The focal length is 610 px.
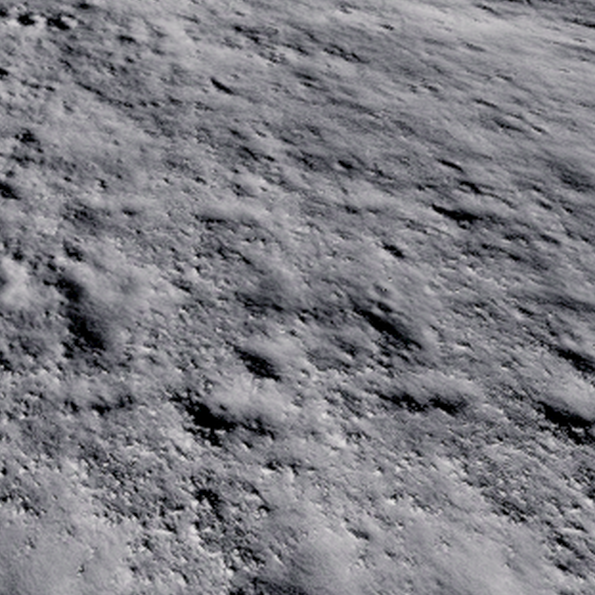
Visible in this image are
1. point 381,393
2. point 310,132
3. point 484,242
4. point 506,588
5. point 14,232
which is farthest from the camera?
point 310,132

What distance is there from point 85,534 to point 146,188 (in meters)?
6.47

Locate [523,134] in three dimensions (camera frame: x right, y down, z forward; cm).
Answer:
(435, -322, 1319)

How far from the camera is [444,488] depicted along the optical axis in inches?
269

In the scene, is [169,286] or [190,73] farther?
[190,73]

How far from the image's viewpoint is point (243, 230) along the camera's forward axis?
9.96 metres

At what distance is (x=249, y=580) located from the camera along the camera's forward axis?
5.78 m

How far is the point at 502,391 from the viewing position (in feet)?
26.2

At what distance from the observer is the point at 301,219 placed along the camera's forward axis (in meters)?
10.3

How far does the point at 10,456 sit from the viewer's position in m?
6.38

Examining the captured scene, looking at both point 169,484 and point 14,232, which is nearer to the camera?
point 169,484

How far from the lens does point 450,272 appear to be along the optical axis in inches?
380

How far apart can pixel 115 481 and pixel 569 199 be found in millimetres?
9041

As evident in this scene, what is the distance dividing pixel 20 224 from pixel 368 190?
6018mm

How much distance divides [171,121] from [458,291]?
6.90 metres

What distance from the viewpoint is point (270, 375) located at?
7718 millimetres

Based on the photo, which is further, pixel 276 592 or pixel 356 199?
pixel 356 199

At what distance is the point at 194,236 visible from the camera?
9.72 metres

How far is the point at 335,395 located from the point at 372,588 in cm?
231

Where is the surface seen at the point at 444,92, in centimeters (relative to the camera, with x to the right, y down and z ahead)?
(314, -455, 1449)

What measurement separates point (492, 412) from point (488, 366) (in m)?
0.75

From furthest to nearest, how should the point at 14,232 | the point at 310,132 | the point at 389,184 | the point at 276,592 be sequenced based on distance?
the point at 310,132, the point at 389,184, the point at 14,232, the point at 276,592

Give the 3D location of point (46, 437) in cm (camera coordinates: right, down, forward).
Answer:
(-289, 161, 662)
